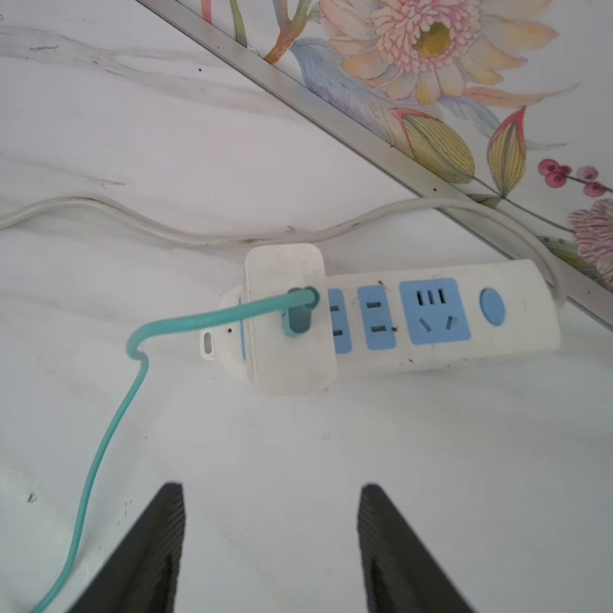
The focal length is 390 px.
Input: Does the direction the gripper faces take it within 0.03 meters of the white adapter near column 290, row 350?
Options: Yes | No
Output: Yes
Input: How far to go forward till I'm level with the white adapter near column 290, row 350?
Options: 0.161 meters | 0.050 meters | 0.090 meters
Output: 0.050 meters
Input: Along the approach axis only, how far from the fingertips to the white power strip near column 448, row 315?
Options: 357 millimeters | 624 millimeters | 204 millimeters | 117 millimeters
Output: 117 millimeters
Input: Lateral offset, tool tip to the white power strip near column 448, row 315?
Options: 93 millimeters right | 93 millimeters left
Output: 93 millimeters right
